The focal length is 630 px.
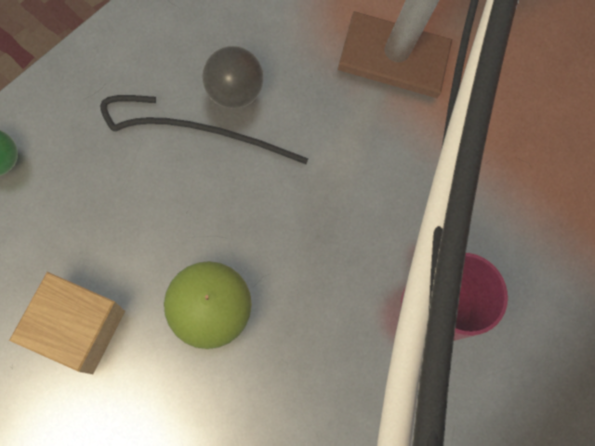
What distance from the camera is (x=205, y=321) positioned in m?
0.490

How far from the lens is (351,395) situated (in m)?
0.549

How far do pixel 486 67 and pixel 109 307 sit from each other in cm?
34.0

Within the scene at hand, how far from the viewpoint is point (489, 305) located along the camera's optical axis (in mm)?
535

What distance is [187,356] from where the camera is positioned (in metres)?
0.542

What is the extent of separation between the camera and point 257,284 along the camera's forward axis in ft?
1.855

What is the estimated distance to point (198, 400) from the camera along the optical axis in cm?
53.4

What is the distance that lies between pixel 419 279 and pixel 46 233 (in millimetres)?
391

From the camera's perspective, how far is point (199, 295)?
49.1 centimetres

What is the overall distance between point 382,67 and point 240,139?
15.8 centimetres

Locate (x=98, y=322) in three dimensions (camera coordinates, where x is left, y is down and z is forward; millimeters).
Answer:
(153, 77, 484)

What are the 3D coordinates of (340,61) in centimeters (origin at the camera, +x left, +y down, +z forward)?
(-4.2, -15.7, 62.0)

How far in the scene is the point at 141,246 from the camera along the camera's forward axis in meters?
0.563

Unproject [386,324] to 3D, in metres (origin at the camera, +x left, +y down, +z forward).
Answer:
(-0.079, 0.091, 0.569)

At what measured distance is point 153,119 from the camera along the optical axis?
0.590 metres

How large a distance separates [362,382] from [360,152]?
0.214 m

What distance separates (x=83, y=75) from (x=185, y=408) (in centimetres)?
32.4

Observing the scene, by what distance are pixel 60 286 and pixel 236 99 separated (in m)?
0.222
